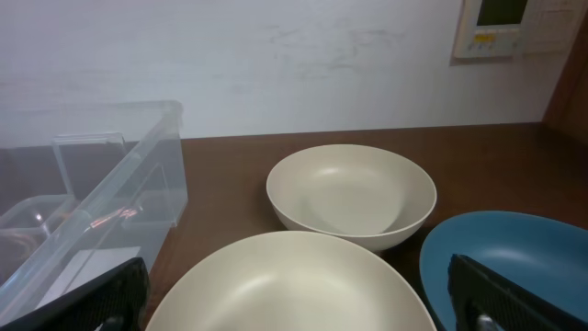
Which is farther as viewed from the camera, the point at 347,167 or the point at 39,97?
the point at 39,97

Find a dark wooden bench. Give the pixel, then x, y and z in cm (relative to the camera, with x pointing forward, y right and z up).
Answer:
(230,170), at (49.8, -10.2, -1.0)

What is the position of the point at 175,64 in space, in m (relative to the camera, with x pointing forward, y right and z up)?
(0.560, -0.219, 0.188)

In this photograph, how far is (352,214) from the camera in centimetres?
38.6

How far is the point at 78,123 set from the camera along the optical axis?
1.261 feet

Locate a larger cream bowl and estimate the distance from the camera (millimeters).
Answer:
[294,285], 283 millimeters

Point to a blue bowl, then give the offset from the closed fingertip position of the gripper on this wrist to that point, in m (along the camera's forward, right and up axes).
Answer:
[514, 253], offset (0.212, 0.232, -0.057)

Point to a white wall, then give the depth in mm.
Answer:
(275, 55), 561 mm

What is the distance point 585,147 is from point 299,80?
0.53m

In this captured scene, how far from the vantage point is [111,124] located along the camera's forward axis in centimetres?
38.8

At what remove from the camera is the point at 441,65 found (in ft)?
1.91

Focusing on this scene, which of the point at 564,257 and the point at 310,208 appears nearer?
the point at 564,257

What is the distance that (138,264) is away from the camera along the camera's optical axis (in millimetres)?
91

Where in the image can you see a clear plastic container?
(109,199)

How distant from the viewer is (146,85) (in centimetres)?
57.4

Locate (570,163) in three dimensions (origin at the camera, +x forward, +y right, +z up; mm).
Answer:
(485, 458, 2)

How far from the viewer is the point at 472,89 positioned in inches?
23.96

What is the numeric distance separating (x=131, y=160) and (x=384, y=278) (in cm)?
23.9

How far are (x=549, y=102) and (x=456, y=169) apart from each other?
1.142 feet

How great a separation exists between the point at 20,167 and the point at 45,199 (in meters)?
0.05

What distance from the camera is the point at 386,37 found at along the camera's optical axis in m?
0.56

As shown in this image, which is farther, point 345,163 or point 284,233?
point 345,163
